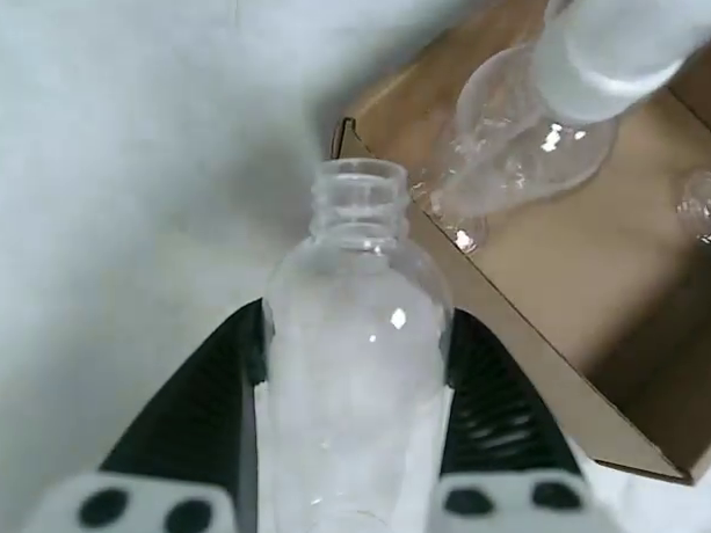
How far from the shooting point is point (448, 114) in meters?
0.24

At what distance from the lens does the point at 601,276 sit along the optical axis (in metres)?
0.23

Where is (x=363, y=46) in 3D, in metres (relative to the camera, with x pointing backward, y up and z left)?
(-0.246, 0.103, -0.004)

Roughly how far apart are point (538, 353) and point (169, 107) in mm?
182

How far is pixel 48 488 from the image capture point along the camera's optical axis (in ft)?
0.62

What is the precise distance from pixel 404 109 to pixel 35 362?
168 mm

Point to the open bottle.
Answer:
(354,385)

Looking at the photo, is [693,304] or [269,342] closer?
[269,342]

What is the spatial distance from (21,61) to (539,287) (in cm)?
24.5

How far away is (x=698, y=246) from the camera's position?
232mm

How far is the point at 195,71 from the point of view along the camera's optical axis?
0.24 m

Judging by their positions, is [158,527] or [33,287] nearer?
[158,527]

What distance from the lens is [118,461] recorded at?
0.08 m

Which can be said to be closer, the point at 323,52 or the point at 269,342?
the point at 269,342

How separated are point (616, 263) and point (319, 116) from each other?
0.481 ft

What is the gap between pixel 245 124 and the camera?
23.1 cm

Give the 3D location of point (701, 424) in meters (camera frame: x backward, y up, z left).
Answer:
(-0.170, -0.052, -0.114)

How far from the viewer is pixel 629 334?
0.722ft
